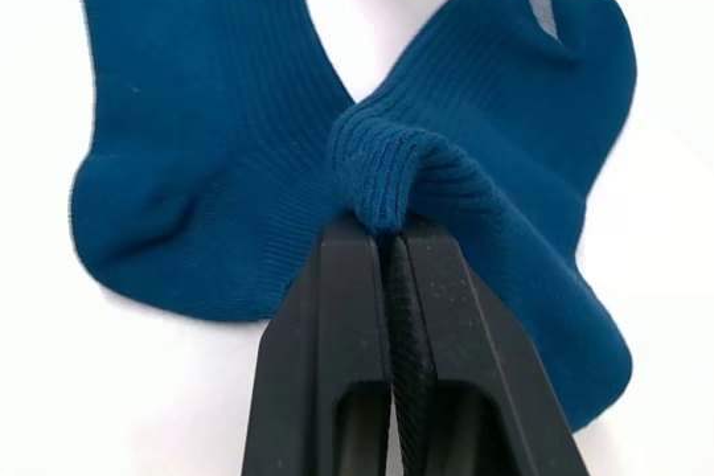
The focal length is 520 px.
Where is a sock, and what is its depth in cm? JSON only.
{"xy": [201, 198], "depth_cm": 14.7}
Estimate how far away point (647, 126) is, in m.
0.19
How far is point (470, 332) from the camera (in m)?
0.06
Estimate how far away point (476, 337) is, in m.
0.06
